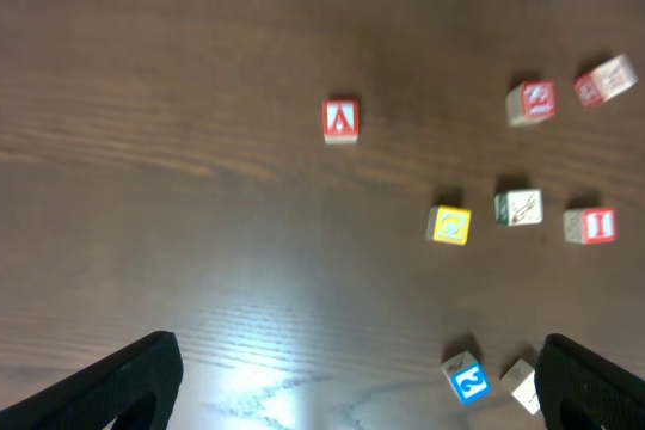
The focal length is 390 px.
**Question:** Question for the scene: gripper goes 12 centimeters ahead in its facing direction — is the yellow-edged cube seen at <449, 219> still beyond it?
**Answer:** yes

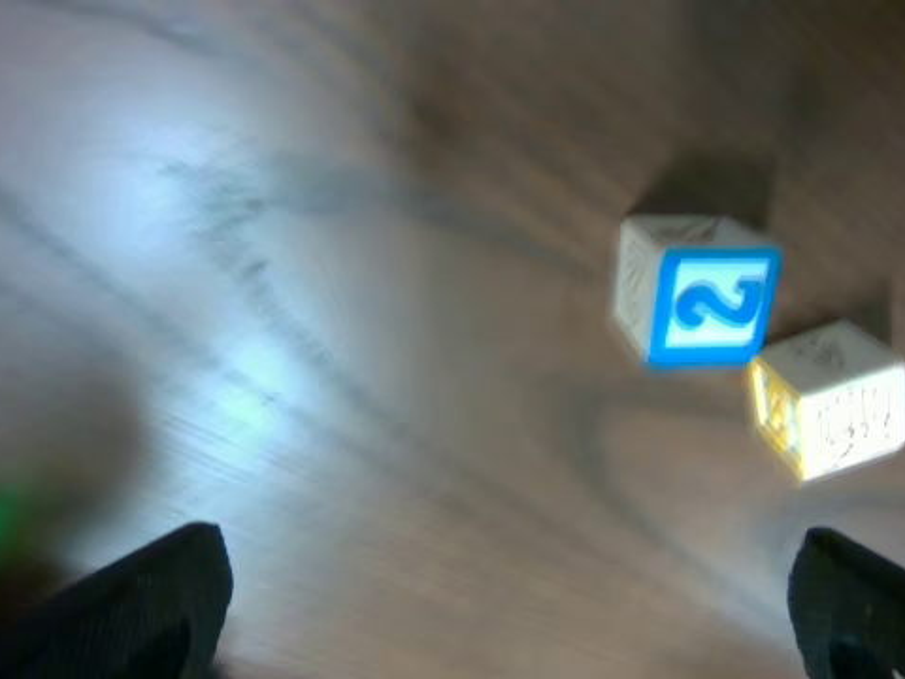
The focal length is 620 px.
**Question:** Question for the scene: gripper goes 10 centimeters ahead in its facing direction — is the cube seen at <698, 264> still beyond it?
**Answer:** no

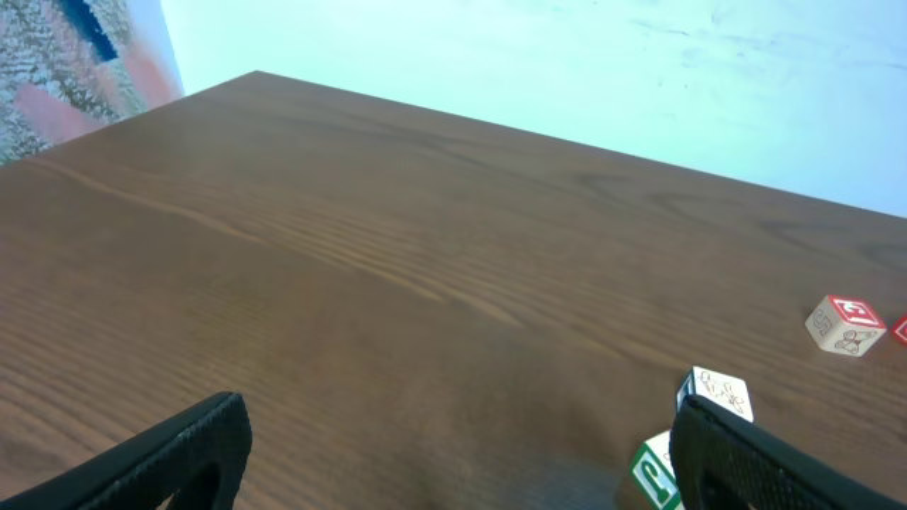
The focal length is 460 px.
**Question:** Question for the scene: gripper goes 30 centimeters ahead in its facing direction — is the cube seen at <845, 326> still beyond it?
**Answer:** no

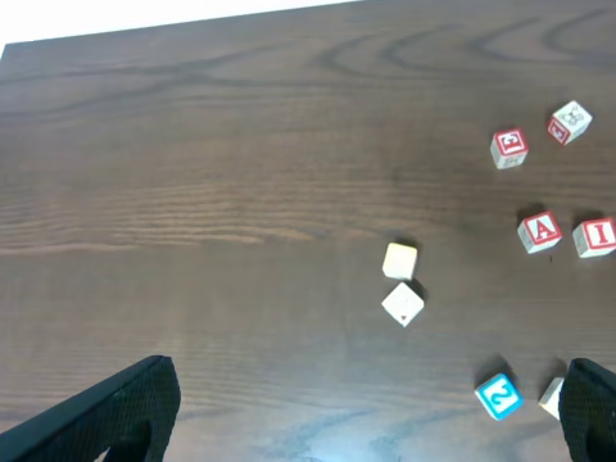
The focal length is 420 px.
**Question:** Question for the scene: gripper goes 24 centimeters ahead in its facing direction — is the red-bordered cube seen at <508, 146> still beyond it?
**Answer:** yes

